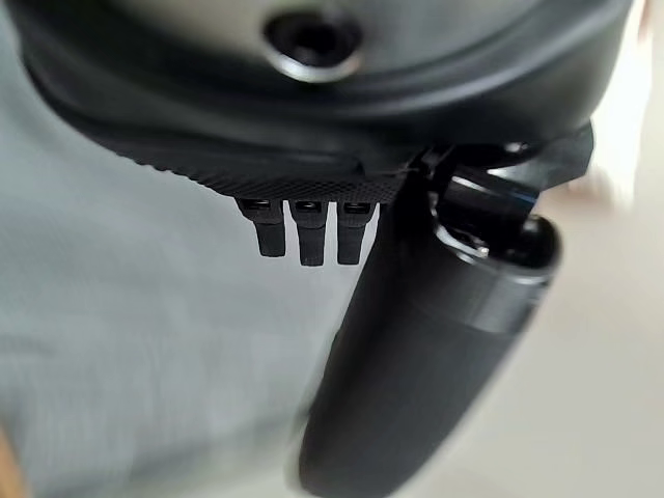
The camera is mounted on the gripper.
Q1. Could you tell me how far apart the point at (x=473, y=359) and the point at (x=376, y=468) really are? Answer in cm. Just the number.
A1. 4.9

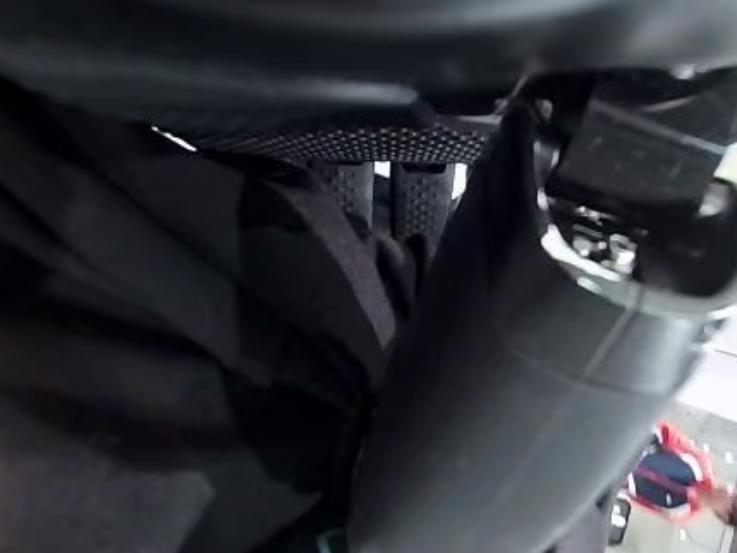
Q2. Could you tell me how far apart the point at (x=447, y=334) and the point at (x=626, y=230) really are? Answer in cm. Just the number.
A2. 2.7

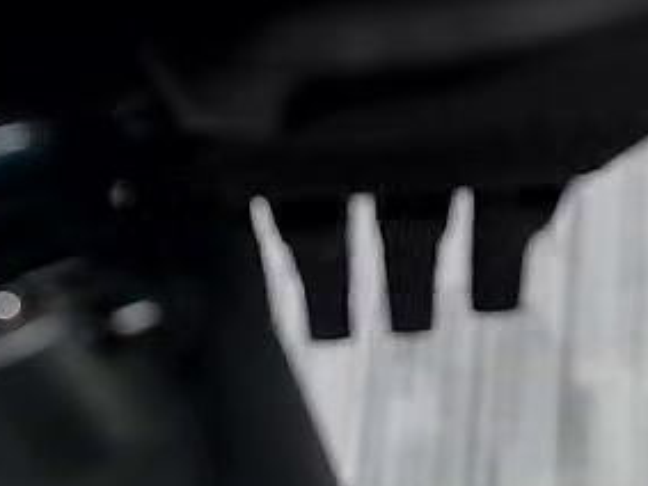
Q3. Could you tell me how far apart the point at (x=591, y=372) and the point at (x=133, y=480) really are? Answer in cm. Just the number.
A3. 62.8

